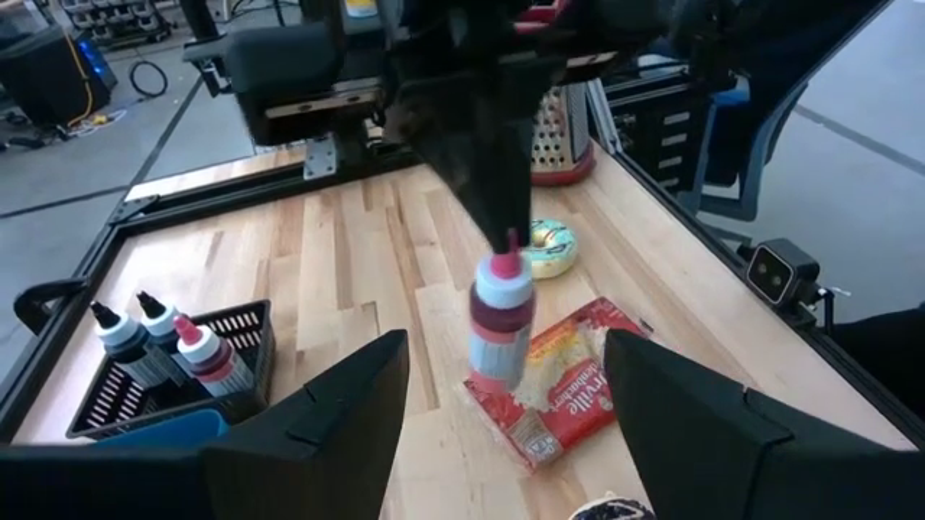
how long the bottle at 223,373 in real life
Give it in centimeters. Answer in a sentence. In real life, the bottle at 223,373 is about 8.2 cm long.
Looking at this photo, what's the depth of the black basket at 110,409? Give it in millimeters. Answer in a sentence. The depth of the black basket at 110,409 is 414 mm.
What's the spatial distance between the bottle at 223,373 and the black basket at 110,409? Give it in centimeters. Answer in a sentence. Measured in 3D, the distance from the bottle at 223,373 to the black basket at 110,409 is 12.6 cm.
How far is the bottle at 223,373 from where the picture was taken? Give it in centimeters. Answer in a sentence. Relative to the camera, the bottle at 223,373 sits at a depth of 38.6 cm.
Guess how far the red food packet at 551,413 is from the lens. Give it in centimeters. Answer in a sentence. The red food packet at 551,413 lies at roughly 36.6 cm from the camera.
